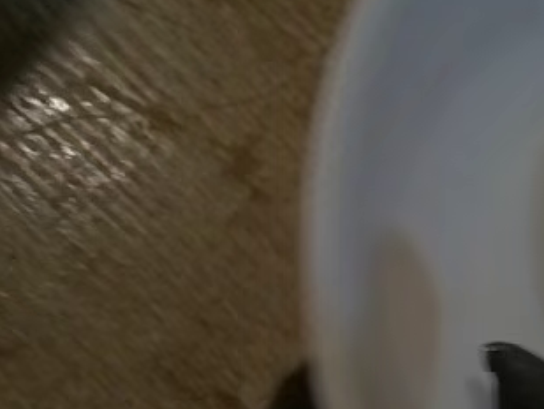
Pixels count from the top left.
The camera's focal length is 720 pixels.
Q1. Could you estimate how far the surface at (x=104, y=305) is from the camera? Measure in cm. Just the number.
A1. 12.4

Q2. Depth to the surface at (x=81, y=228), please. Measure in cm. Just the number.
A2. 12.7

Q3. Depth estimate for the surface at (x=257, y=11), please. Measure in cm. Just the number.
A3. 13.9

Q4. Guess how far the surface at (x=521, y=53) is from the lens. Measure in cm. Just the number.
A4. 11.9

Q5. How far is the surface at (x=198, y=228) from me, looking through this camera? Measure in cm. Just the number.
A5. 12.9

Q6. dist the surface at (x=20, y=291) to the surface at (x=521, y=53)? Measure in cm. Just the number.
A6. 9.4

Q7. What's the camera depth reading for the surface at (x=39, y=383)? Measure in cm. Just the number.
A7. 12.0

